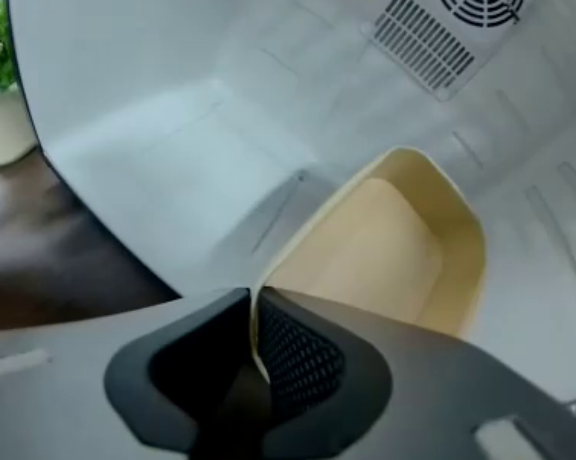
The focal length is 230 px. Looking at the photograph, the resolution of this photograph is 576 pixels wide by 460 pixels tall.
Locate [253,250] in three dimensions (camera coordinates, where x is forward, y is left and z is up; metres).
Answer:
(0.193, 0.028, -0.018)

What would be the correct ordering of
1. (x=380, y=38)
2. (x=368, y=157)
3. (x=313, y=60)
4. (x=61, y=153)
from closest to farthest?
1. (x=61, y=153)
2. (x=380, y=38)
3. (x=313, y=60)
4. (x=368, y=157)

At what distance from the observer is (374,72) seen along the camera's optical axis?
0.179 metres

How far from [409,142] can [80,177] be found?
0.997 feet

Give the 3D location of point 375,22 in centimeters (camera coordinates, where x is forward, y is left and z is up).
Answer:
(14.5, -8.3, 17.3)

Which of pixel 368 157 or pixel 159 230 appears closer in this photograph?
pixel 159 230

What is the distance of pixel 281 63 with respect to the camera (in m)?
0.202

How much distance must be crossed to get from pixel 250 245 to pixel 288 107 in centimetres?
16.2

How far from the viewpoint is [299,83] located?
8.36 inches

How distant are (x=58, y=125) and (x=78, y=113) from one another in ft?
0.066

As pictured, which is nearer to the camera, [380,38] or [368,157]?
[380,38]

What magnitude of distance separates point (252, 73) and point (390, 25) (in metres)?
0.154

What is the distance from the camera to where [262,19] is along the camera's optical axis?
17.0 cm

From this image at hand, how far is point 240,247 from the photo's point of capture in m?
0.188

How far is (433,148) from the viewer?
20.8 centimetres

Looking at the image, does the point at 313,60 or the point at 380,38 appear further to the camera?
the point at 313,60

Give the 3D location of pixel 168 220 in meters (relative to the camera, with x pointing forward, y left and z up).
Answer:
(0.165, 0.092, 0.005)

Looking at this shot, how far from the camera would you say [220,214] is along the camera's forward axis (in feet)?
0.624

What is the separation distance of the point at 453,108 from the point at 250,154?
0.205 meters

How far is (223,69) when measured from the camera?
0.731 ft

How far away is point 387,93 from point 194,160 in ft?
0.644

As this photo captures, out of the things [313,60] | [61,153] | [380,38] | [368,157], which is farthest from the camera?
[368,157]

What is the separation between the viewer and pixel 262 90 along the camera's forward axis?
23.1cm
